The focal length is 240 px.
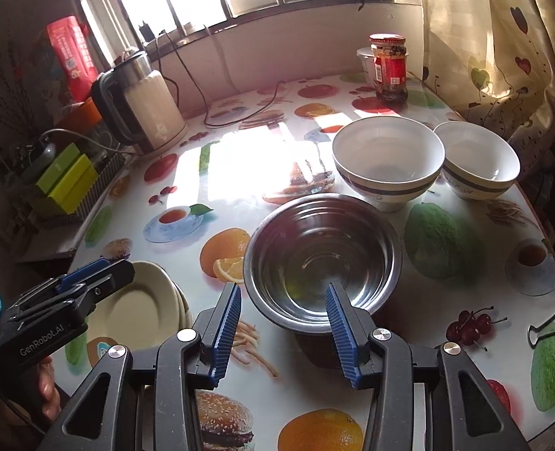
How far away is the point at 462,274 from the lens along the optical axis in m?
0.17

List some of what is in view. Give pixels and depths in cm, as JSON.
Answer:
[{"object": "steel bowl", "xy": [321, 258], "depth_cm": 22.8}]

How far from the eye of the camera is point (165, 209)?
353mm

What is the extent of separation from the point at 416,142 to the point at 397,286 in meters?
0.15

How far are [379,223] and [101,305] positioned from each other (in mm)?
326

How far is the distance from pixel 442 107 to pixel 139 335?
58.8cm

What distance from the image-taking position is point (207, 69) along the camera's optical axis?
561 millimetres

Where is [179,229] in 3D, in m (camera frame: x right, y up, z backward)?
(-0.135, -0.005, -0.314)

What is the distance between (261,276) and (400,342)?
14.7 centimetres

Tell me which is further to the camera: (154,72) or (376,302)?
(154,72)

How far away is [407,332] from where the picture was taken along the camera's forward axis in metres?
0.16

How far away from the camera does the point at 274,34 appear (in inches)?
19.10

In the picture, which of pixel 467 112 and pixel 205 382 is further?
pixel 467 112

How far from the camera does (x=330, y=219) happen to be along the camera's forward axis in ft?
0.73

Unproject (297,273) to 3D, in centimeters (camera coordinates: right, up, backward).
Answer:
(1.9, -4.5, -22.5)

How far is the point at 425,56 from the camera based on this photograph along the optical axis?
402 millimetres

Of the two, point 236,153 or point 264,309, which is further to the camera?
point 236,153

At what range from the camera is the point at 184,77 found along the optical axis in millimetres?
573
